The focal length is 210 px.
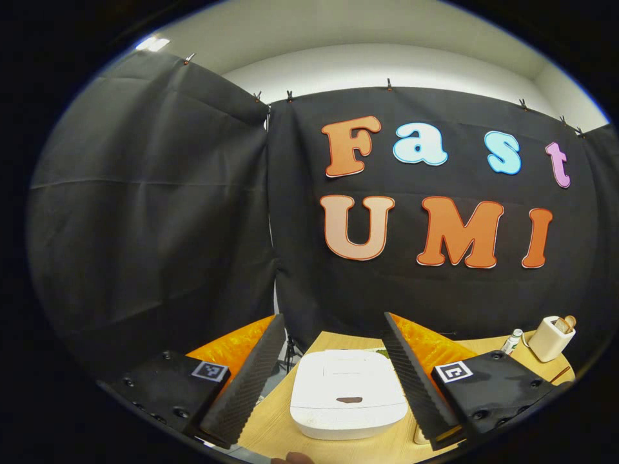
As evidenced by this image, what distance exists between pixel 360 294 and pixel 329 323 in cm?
31.4

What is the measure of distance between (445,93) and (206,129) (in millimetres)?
1092

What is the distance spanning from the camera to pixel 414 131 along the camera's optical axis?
28.04 inches

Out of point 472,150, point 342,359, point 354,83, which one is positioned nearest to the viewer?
point 342,359

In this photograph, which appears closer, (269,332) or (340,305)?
(269,332)

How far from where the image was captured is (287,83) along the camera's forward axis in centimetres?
98.1

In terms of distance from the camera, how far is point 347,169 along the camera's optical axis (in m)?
0.868

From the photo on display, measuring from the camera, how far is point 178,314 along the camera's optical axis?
0.552 m

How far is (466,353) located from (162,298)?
725 mm

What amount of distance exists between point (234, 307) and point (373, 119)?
1.163 meters

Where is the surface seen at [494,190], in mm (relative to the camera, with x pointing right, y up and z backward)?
(750, 202, -573)

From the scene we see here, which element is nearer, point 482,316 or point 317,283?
point 482,316

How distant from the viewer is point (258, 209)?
1008 millimetres

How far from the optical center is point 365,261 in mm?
883

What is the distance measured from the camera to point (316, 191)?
3.155 ft

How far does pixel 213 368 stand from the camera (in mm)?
67

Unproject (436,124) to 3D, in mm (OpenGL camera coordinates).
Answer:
(538, 548, -661)
